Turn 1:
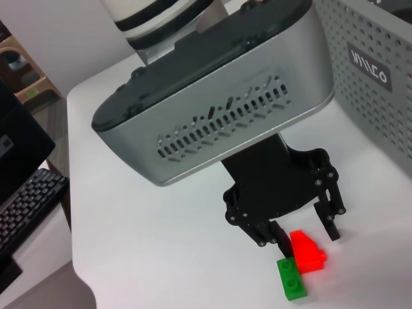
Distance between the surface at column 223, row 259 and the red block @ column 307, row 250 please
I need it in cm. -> 8.0 cm
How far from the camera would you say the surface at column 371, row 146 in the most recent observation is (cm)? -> 37.1 cm
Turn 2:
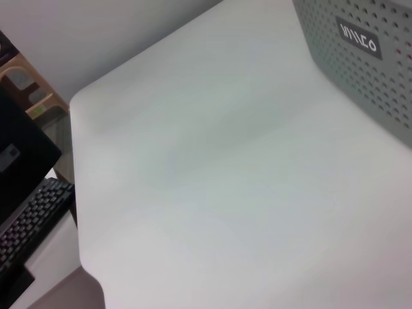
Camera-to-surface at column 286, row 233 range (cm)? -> 33.4 cm
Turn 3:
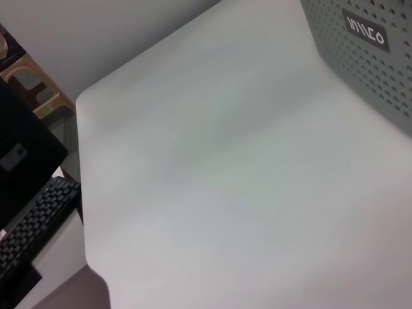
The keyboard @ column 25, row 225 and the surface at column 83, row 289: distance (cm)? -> 24.2 cm
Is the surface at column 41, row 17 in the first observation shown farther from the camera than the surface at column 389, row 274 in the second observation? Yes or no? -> Yes
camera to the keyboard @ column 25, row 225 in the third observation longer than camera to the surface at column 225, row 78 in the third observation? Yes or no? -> Yes
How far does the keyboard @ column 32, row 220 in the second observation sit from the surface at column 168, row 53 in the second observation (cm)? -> 46.2 cm
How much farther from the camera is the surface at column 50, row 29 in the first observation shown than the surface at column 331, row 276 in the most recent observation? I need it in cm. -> 37.0 cm
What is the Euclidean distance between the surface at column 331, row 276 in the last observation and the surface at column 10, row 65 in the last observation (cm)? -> 224.1 cm
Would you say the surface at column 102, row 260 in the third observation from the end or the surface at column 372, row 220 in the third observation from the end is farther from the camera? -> The surface at column 102, row 260 in the third observation from the end
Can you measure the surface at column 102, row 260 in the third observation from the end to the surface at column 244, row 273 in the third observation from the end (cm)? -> 16.1 cm
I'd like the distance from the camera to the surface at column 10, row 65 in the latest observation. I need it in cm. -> 211.7 cm
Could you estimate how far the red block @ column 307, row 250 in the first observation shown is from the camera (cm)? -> 31.5 cm
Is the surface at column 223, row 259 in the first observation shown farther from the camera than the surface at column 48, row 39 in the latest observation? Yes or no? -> No
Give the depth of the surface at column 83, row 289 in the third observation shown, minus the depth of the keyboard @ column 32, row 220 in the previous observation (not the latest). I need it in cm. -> -14.6 cm
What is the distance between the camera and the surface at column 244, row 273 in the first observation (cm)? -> 33.9 cm
